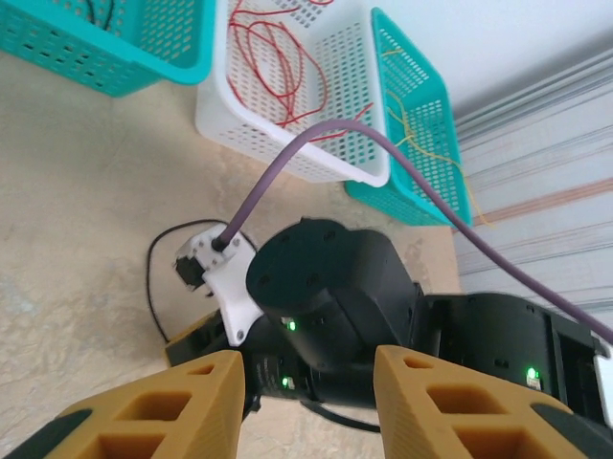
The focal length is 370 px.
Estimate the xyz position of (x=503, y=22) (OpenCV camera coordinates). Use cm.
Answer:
(39.9, -40.7, 73.3)

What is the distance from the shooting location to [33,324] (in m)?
0.265

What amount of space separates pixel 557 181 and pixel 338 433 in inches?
27.54

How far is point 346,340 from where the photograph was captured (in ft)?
0.566

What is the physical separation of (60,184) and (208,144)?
6.35 inches

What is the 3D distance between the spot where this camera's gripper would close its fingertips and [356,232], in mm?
93

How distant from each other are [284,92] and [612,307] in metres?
0.704

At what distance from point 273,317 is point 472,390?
110 mm

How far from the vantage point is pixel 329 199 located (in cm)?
55.9

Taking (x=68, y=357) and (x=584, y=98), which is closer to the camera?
(x=68, y=357)

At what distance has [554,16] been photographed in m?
0.726

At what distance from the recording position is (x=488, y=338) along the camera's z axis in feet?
0.604

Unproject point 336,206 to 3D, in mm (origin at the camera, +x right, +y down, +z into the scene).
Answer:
(51, -32, 566)

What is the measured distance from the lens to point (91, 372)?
0.929 ft

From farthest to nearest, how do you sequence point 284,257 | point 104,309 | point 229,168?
point 229,168 → point 104,309 → point 284,257

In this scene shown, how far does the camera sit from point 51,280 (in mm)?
281

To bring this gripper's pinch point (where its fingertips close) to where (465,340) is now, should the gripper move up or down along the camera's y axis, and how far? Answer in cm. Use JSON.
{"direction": "down", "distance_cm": 2.4}

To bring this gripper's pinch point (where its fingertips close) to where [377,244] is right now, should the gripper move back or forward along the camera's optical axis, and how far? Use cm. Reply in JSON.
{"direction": "forward", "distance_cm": 7.7}

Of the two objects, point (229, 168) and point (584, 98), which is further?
point (584, 98)

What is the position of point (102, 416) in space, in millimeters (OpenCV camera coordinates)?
(-34, 32, 62)

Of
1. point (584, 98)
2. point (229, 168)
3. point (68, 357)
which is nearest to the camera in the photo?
point (68, 357)

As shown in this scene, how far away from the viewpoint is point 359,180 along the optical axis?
43.7 cm

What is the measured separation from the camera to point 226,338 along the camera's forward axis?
0.255m

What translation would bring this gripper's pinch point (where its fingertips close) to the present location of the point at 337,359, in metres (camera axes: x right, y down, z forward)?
(0.016, 0.029, 0.085)

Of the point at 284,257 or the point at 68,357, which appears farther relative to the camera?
the point at 68,357

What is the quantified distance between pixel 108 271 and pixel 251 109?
0.270m

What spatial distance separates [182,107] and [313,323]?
13.06 inches
